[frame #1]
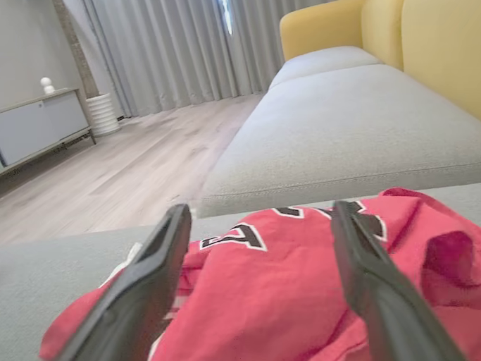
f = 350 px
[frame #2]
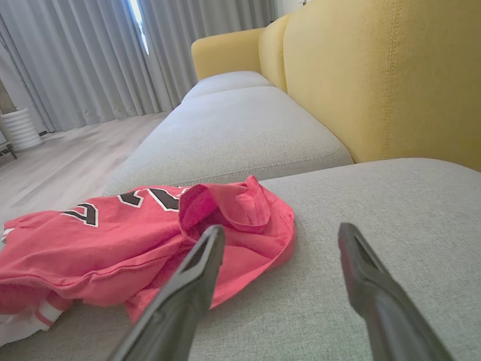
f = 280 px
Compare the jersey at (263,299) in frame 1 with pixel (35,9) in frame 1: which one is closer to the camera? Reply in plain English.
Of the jersey at (263,299) in frame 1 and pixel (35,9) in frame 1, nearest the camera position is the jersey at (263,299) in frame 1.

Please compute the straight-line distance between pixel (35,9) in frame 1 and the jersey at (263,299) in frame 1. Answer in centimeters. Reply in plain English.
In the real scene, pixel (35,9) in frame 1 and the jersey at (263,299) in frame 1 are separated by 370.7cm, point to point.

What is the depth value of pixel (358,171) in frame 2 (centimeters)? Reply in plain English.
Seen from the camera, pixel (358,171) in frame 2 lies at a depth of 39.9cm.

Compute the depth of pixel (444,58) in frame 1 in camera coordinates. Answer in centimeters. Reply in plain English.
Measured from the camera, pixel (444,58) in frame 1 is 87.8cm away.

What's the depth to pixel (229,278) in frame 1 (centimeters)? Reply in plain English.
The camera is separated from pixel (229,278) in frame 1 by 18.4cm.

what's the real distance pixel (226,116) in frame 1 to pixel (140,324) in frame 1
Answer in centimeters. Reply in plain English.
From pixel (226,116) in frame 1 to pixel (140,324) in frame 1 it is 287.1cm.

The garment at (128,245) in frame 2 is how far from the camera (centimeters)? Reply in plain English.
Looking through the camera, the garment at (128,245) in frame 2 is about 22.0cm away.

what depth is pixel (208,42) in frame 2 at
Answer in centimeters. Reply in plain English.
Pixel (208,42) in frame 2 has a depth from the camera of 261.5cm.

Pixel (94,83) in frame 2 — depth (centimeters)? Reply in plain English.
Relative to the camera, pixel (94,83) in frame 2 sits at a depth of 350.8cm.

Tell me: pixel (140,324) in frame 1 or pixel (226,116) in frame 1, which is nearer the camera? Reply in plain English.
Pixel (140,324) in frame 1 and pixel (226,116) in frame 1 differ in depth, and the closer of them is pixel (140,324) in frame 1.

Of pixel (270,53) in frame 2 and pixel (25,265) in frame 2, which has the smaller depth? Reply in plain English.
Of the two, pixel (270,53) in frame 2 and pixel (25,265) in frame 2, the one nearest the camera is pixel (25,265) in frame 2.

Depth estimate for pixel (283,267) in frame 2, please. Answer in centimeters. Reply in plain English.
The z-distance from the camera to pixel (283,267) in frame 2 is 22.7cm.

